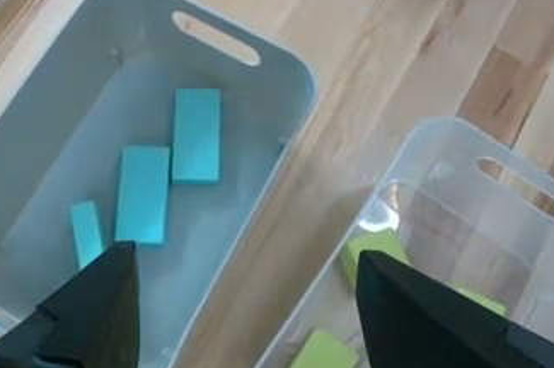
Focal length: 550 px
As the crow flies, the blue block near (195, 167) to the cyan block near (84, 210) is 7.2 cm.
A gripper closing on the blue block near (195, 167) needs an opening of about 2.9 cm.
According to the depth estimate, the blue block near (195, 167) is 34.4 cm from the camera.
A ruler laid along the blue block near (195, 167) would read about 6.1 cm.
